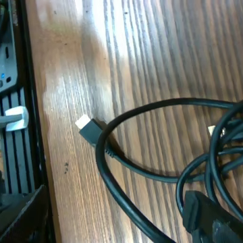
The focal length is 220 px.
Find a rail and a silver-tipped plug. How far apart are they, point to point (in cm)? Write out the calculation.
Rail: pixel (15, 101), depth ~ 26.8 cm
Silver-tipped plug: pixel (85, 126), depth ~ 22.0 cm
Difference in the image plane ~ 9.8 cm
Depth difference = 26.8 - 22.0 = 4.8 cm
Total distance = sqrt(difference in the image plane**2 + depth difference**2) = sqrt(9.8**2 + 4.8**2) = 10.9 cm
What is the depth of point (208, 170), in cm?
15.9
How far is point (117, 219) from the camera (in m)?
0.210
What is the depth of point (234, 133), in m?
0.151
